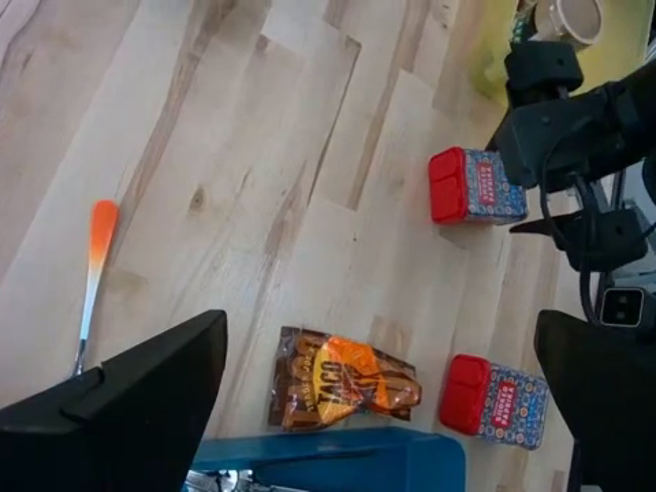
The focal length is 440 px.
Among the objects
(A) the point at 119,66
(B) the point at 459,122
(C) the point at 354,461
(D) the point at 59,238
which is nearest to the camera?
(D) the point at 59,238

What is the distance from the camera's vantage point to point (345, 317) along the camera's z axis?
0.376 m

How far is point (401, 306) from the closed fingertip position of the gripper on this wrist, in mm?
296

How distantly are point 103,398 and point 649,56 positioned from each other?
71.9cm

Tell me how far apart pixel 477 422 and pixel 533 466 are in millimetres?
136

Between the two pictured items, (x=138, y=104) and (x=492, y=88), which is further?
(x=492, y=88)

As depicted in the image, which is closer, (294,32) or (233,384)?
(233,384)

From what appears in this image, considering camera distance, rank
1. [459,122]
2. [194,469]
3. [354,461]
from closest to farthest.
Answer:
1. [194,469]
2. [354,461]
3. [459,122]

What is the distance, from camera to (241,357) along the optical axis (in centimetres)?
34.0

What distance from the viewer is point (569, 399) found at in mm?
92

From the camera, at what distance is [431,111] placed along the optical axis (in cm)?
43.8

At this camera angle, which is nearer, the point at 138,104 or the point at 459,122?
the point at 138,104

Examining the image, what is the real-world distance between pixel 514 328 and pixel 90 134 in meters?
0.416

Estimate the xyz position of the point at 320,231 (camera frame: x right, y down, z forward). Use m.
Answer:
(-0.006, -0.012, 0.377)

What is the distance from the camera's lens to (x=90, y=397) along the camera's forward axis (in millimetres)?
64

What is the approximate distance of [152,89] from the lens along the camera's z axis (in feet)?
1.108

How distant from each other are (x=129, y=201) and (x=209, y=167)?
64 mm

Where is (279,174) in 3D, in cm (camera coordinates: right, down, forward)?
(-4.0, -5.9, 36.9)

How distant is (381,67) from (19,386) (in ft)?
1.255

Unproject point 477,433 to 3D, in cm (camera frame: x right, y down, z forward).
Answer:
(12.6, 15.8, 36.3)

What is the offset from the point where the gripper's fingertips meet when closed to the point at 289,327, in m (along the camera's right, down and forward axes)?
(-0.045, 0.045, 0.247)

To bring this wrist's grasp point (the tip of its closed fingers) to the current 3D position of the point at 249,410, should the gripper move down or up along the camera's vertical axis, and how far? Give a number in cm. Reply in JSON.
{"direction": "down", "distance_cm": 10.5}

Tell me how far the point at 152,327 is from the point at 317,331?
0.126 m

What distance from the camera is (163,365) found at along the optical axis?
7.7 centimetres

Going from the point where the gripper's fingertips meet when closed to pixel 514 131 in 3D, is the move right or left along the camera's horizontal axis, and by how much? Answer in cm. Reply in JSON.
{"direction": "right", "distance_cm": 11.2}

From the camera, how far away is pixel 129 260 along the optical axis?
0.318 m

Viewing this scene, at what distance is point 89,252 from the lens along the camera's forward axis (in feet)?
1.012
